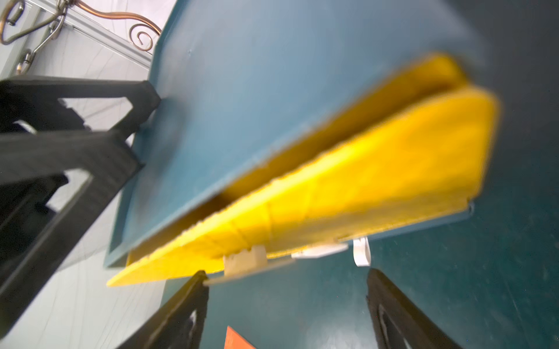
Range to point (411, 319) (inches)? 2.5
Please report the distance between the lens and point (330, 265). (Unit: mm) 262
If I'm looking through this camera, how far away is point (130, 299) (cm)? 59.3
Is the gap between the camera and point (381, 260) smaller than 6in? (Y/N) N
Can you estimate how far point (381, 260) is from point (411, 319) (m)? 0.182
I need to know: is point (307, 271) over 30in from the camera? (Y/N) N
